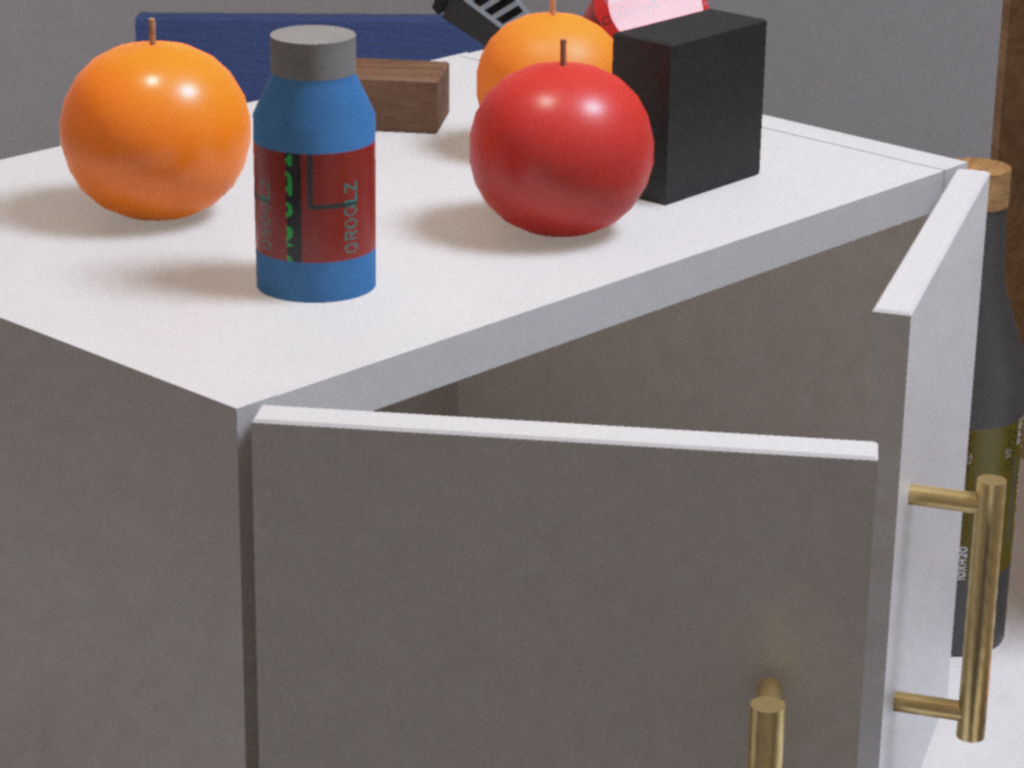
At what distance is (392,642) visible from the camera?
0.837 metres

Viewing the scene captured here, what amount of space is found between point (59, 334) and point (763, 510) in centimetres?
25.3

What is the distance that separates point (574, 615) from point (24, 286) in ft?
0.819

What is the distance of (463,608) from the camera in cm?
83.0

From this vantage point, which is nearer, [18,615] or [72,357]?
[72,357]

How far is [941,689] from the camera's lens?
1157mm

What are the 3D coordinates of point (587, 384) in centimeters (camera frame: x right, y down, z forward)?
(3.7, 0.0, 127.3)

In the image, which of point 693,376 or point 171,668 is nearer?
point 171,668

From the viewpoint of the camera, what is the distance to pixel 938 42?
4.904m

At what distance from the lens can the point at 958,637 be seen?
1.221 metres

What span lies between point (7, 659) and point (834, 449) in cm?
33.5

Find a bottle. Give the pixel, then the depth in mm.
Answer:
[314,170], 906 mm

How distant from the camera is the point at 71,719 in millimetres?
936

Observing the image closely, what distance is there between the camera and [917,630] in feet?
3.439

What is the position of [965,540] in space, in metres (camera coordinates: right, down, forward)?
(0.210, 0.072, 1.203)

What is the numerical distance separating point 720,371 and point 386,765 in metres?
0.405

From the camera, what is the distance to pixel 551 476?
0.810 meters

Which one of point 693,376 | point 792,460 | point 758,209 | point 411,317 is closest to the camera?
point 792,460
